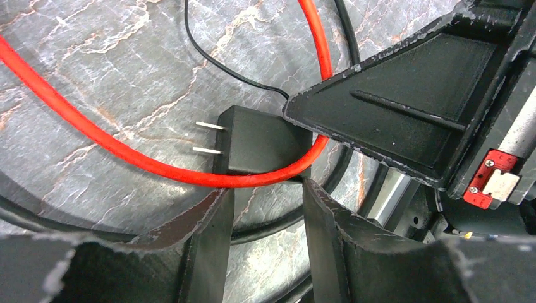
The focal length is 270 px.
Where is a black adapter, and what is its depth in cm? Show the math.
Pixel: (261, 144)
Opposite edges: (216, 138), (310, 146)
Size in pixels = √((310 - 216)² + (146 - 138)²) = 94 px
Actual size ≈ 5.0 cm
Depth = focal length · actual size / size in pixels = 270 · 5.0 / 94 = 14.4 cm
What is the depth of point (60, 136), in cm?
11.9
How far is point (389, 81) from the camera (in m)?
0.12
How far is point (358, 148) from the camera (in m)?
0.12
